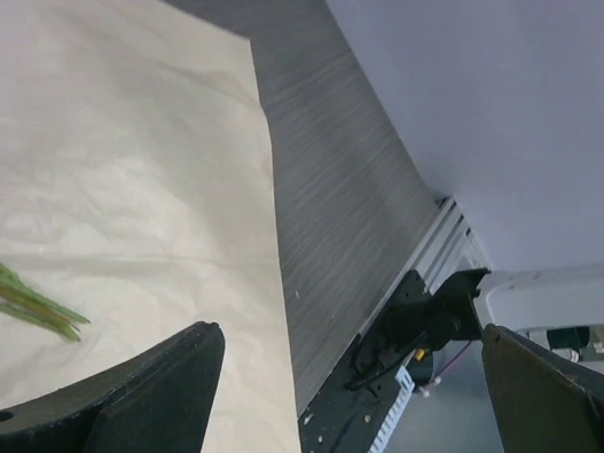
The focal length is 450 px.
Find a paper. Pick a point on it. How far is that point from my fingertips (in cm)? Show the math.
Where the fingertips would meet: at (350, 328), depth ≈ 14.9 cm
Paper: at (134, 213), depth ≈ 39.0 cm
Ahead = object depth - fingertip depth = 39.0 - 14.9 = 24.1 cm
Right of the fingertips ≈ -19.4 cm
Down from the fingertips ≈ -7.0 cm
Distance = √(ahead² + right² + down²) = √(24.1² + (-19.4)² + (-7.0)²) = 31.7 cm
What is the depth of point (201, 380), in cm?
12.8
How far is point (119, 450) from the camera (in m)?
0.084
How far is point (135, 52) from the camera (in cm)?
41.9
